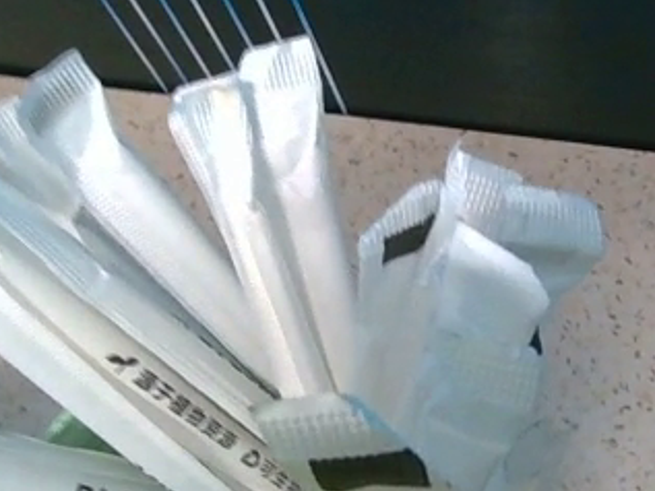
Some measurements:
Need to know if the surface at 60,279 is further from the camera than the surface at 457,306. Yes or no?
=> yes
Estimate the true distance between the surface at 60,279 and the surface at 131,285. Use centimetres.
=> 1.2
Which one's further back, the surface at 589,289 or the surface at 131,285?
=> surface at 589,289
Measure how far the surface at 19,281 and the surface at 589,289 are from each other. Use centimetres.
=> 23.3
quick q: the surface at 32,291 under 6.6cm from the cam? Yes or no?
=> no
